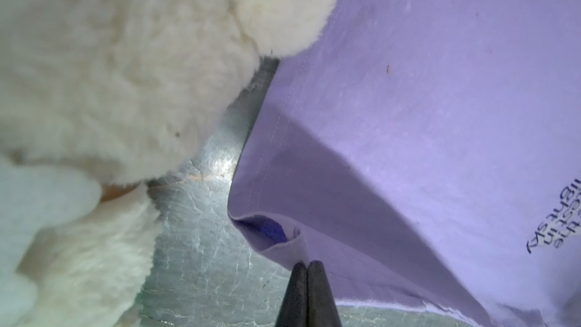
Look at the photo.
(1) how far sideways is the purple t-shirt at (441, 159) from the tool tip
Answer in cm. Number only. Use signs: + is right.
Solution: 10.9
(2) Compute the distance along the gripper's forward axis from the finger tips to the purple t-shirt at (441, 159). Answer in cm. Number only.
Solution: 10.0
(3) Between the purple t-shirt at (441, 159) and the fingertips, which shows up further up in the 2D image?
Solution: the purple t-shirt at (441, 159)
